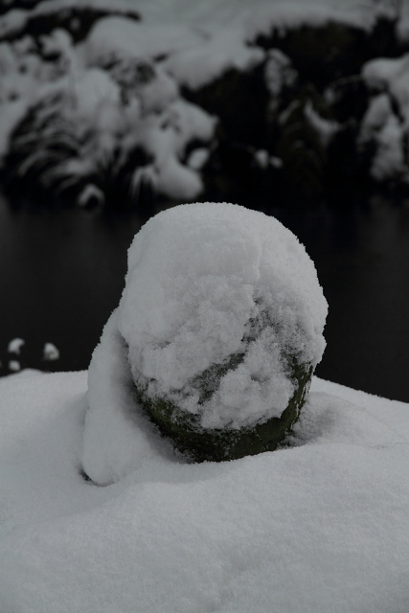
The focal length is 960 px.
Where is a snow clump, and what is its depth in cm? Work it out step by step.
Position in the image: (212, 333)
Edges: (114, 477), (261, 215)
Apparent span = √((261 − 114)² + (477 − 215)²) = 300 px
True span ≈ 37.1 cm
Depth = focal length × true span ÷ apparent span = 960 × 37.1 ÷ 300 = 118.7 cm
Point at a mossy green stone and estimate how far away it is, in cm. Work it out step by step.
Position in the image: (226, 437)
Edges: (165, 435), (299, 414)
Apparent span = √((299 − 165)² + (435 − 414)²) = 136 px
True span ≈ 17.0 cm
Depth = focal length × true span ÷ apparent span = 960 × 17.0 ÷ 136 = 120.0 cm
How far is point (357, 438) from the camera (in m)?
1.235
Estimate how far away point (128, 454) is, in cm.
119.4
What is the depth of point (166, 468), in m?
1.170
